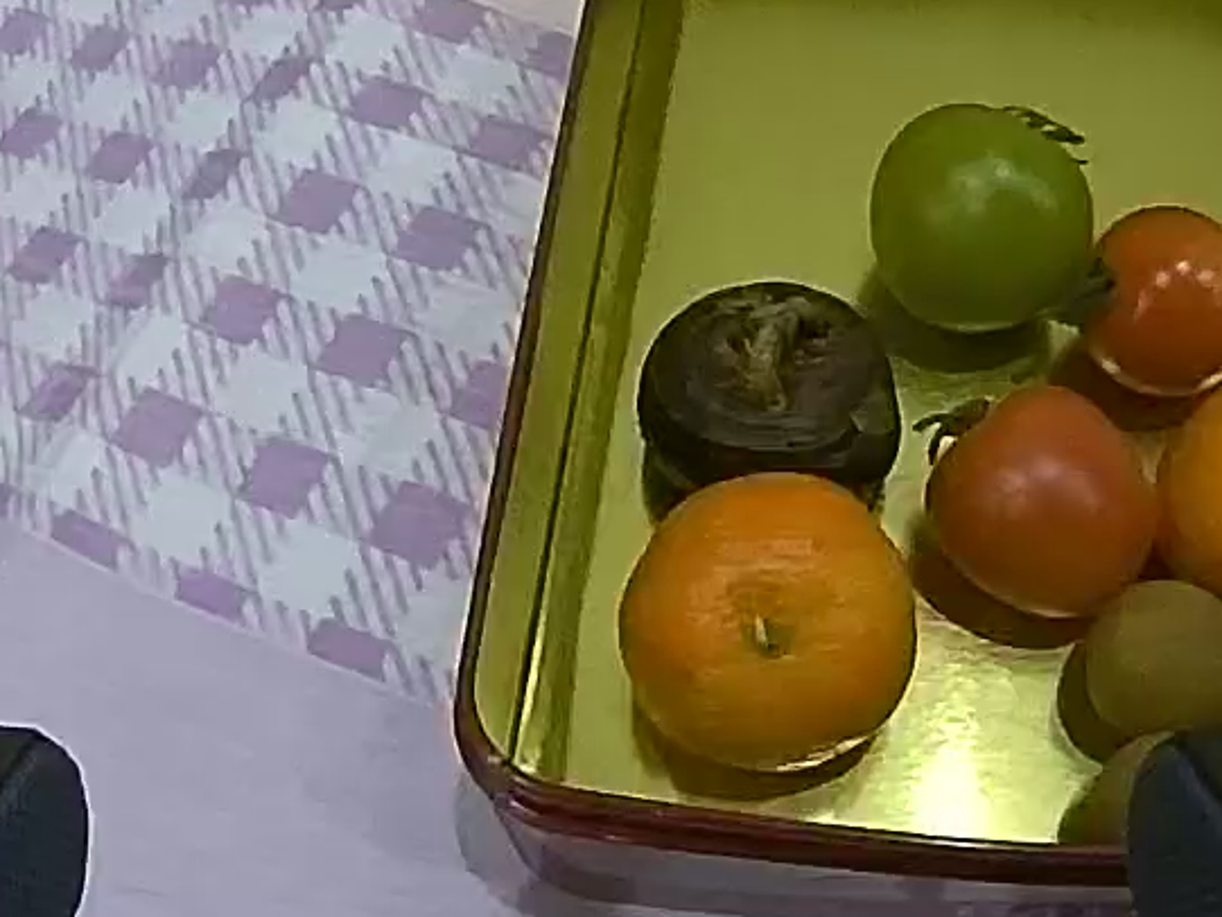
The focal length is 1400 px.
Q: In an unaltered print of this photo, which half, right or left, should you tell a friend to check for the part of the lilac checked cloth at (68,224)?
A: Left.
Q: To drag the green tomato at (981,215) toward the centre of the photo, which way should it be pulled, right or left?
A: Left.
